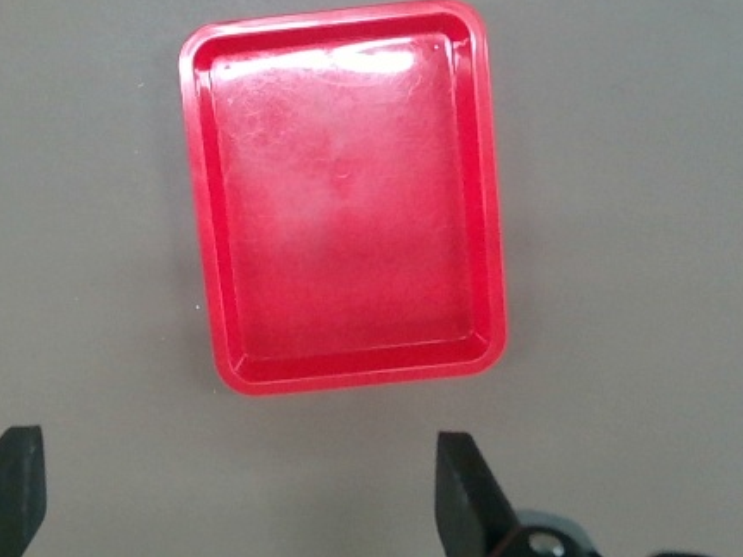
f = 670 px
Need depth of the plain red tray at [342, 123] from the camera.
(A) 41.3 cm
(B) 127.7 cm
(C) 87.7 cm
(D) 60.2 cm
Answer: D
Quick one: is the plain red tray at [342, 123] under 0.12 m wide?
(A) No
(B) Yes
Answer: A
